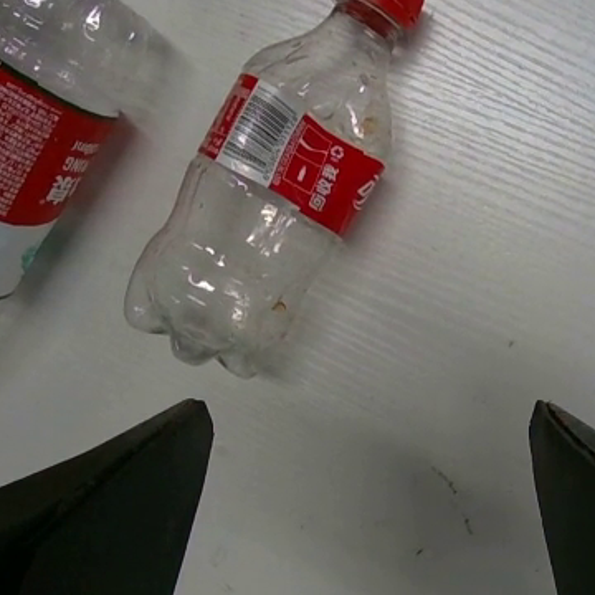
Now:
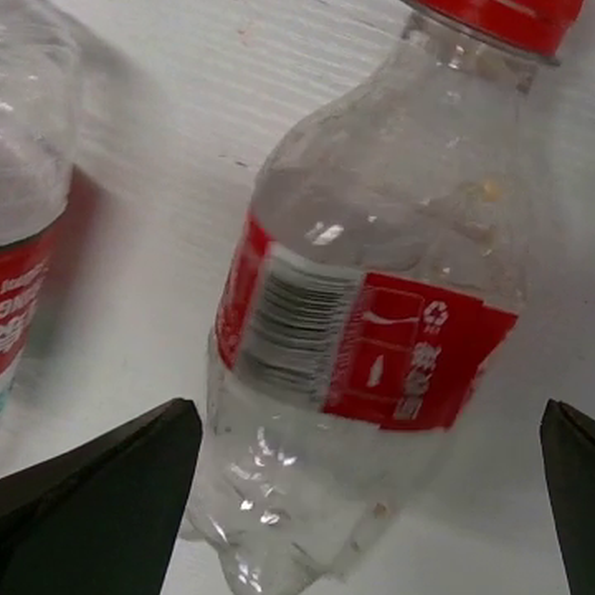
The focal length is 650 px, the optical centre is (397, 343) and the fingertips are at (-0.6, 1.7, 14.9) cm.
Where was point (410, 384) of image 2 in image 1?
[320, 186]
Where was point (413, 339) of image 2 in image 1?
[323, 161]
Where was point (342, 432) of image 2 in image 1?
[277, 208]
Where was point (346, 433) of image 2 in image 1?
[279, 211]
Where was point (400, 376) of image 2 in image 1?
[315, 179]
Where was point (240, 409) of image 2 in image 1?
[214, 185]
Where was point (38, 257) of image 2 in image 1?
[99, 137]
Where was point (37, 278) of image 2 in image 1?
[91, 156]
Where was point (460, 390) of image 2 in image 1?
[346, 206]
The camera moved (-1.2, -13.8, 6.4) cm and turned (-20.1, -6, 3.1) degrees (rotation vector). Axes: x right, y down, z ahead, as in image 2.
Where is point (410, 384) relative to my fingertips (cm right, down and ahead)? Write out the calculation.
Match in image 1: (320, 186)
Lens distortion: small
Without the rotation = (320, 186) rotated by (20.1, 6, -3.1) degrees = (366, -84)
Shift in y = -84 - 384 = -468 px
Pixels from centre = -84 - 343 = -427 px
Depth = (focal length × move down - pixels from centre × move ahead) / shift = (650 × (-13.8) - (-427) × 6.4) / (-468) = (-8970 - (-2732.8)) / (-468) = -6237.2 / (-468) = 13.3 cm
Right of the camera = (x - centre x) × depth / focal length = (410 - 397) × 13.3 / 650 = 0.3 cm
Down from the camera = (y - centre y) × depth / focal length = (384 - 343) × 13.3 / 650 = 0.8 cm
Offset = (right, down, depth) - fingertips = (0.3, 0.8, 13.3) - (-0.6, 1.7, 14.9) = (0.9, -0.9, -1.6) cm
Between the fingers? maybe
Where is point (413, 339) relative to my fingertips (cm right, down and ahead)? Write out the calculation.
Match in image 1: (323, 161)
Lens distortion: small
Without the rotation = (323, 161) rotated by (20.1, 6, -3.1) degrees = (366, -118)
Shift in y = -118 - 339 = -457 px
Pixels from centre = -118 - 343 = -461 px
Depth = (focal length × move down - pixels from centre × move ahead) / shift = (650 × (-13.8) - (-461) × 6.4) / (-457) = (-8970 - (-2950.4)) / (-457) = -6019.6 / (-457) = 13.2 cm
Right of the camera = (x - centre x) × depth / focal length = (413 - 397) × 13.2 / 650 = 0.3 cm
Down from the camera = (y - centre y) × depth / focal length = (339 - 343) × 13.2 / 650 = -0.1 cm
Offset = (right, down, depth) - fingertips = (0.3, -0.1, 13.2) - (-0.6, 1.7, 14.9) = (0.9, -1.8, -1.7) cm
Between the fingers? no
